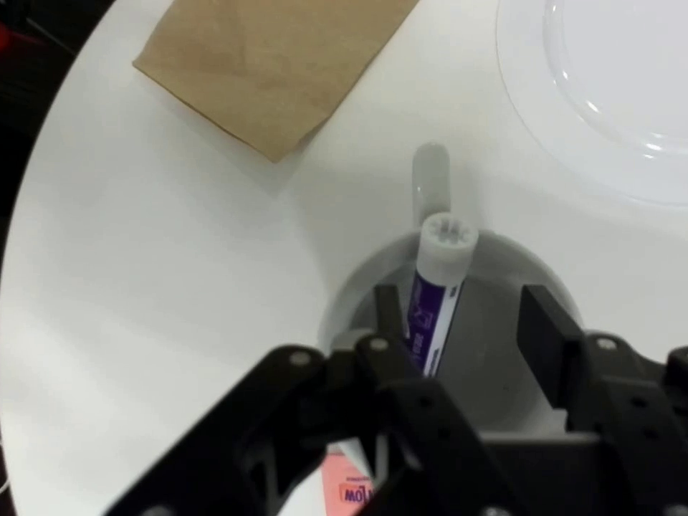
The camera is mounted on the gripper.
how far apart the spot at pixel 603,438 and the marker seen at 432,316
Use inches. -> 3.6
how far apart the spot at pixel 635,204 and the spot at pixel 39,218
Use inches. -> 12.7
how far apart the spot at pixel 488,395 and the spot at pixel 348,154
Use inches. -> 5.7
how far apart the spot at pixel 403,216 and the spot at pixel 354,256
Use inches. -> 1.3
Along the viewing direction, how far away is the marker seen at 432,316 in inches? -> 7.1
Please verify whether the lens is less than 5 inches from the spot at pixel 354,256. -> No
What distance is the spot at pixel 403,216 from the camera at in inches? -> 11.1
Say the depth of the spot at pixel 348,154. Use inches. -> 11.4
